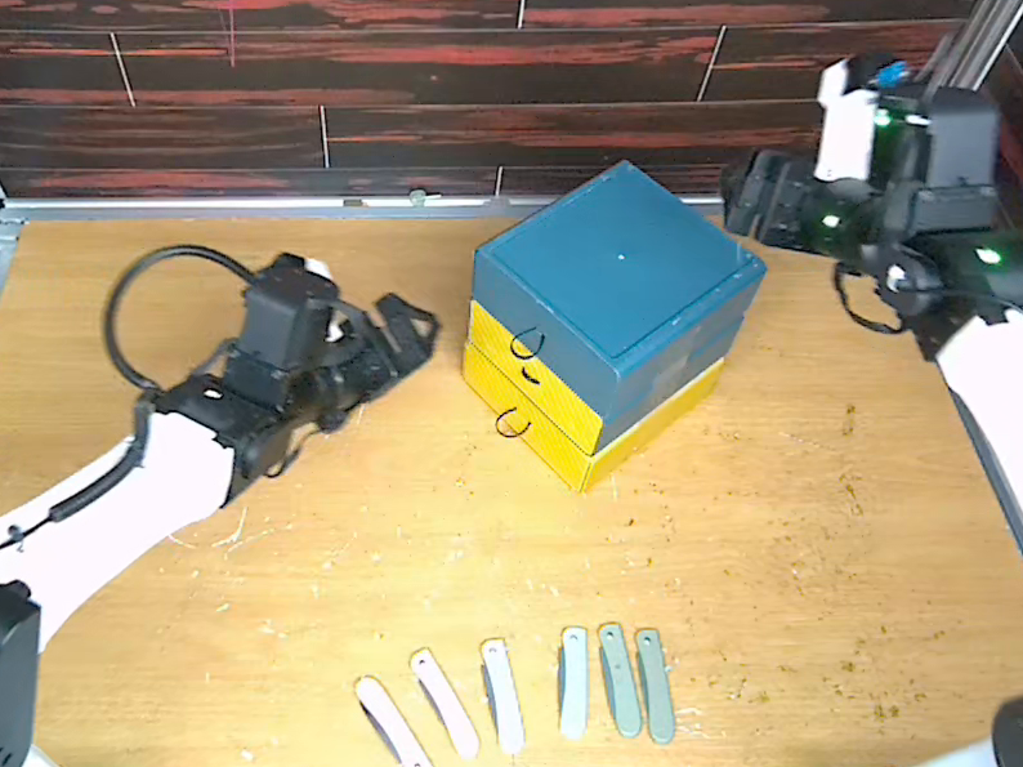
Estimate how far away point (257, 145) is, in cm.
119.2
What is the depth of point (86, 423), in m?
1.027
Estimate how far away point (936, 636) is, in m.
0.883
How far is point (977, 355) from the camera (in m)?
0.509
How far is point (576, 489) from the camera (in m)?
0.967
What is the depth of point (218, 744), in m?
0.831
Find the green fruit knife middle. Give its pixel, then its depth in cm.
(615, 665), 85.8 cm
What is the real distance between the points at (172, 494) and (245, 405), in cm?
7.7
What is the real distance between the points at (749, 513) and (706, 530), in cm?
5.1
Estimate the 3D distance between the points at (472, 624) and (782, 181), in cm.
49.3
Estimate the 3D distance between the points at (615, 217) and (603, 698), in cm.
45.0
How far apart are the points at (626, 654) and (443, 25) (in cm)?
67.0
